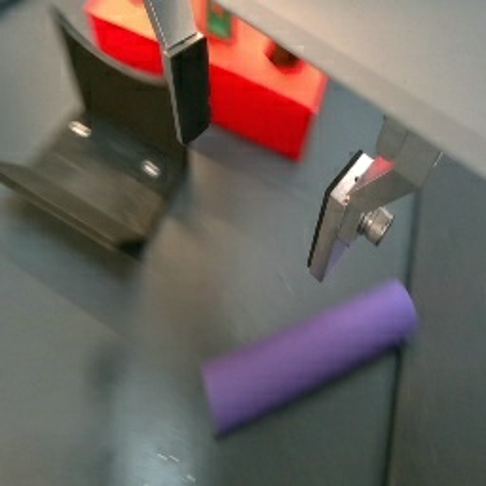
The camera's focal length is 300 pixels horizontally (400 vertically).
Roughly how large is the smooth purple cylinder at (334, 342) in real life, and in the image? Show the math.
Actual size ≈ 14.8 cm
Edge pixels: (209, 400), (413, 307)
Apparent size = √((413 − 209)² + (400 − 307)²) = 224 px
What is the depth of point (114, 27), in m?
0.286
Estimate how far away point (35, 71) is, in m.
0.312
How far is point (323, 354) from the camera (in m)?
0.187
